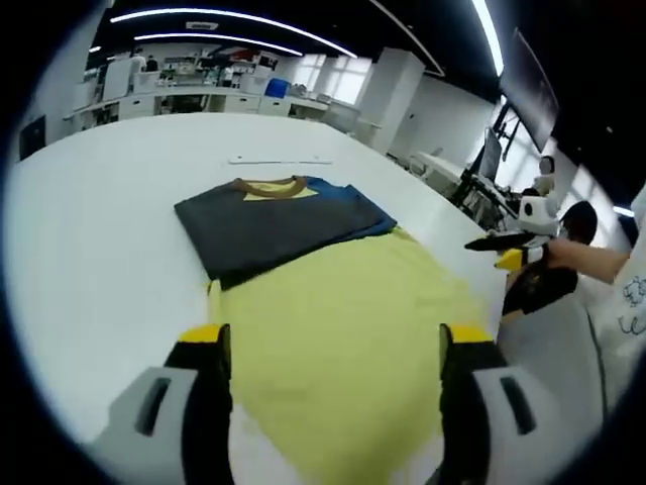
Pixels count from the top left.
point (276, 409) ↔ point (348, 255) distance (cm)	21.4
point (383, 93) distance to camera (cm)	359.1
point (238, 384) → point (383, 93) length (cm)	477.8
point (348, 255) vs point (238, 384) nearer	point (238, 384)
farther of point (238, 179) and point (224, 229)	point (238, 179)
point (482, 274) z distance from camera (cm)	40.1
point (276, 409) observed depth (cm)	12.0
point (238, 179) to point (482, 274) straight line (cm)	54.9
